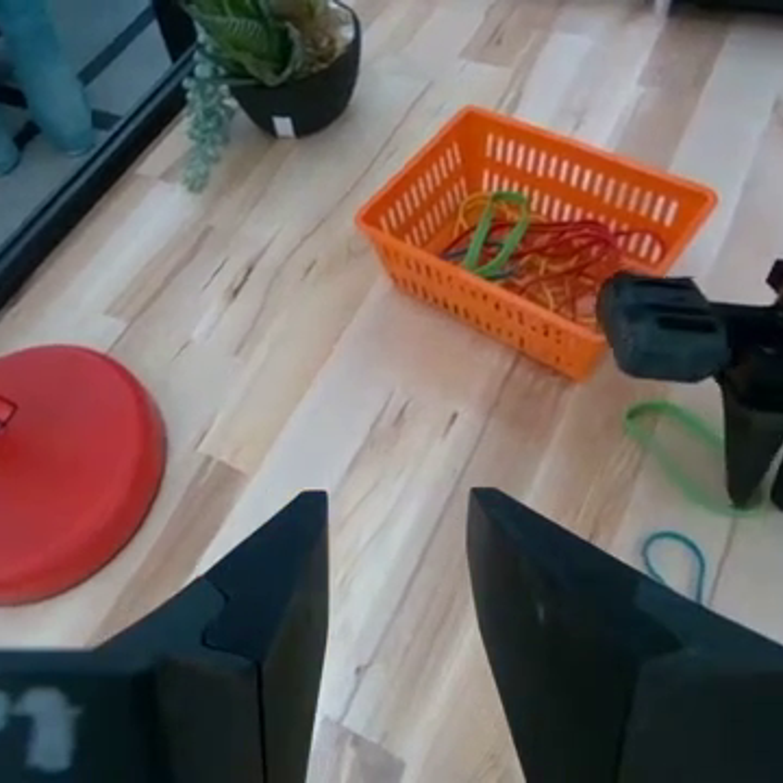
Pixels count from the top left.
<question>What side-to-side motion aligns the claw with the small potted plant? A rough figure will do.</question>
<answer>left 2 inches</answer>
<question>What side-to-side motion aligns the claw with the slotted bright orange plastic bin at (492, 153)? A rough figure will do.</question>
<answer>right 3 inches</answer>
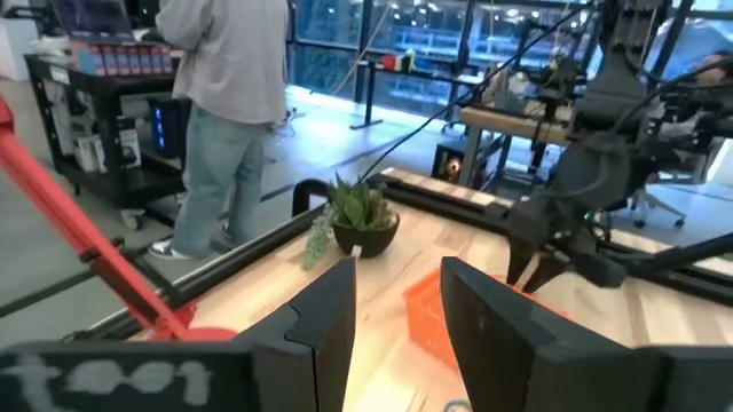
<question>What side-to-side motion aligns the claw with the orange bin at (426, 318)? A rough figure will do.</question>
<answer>right 2 inches</answer>
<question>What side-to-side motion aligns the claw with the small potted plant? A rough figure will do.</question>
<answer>left 1 inch</answer>
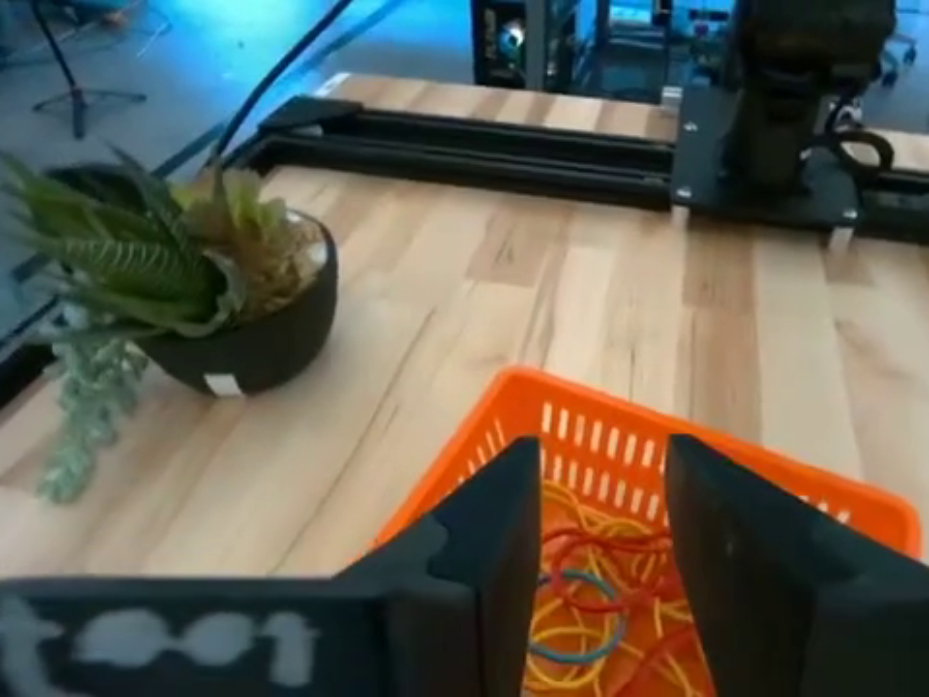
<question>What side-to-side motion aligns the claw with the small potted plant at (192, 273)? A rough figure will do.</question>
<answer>left 6 inches</answer>
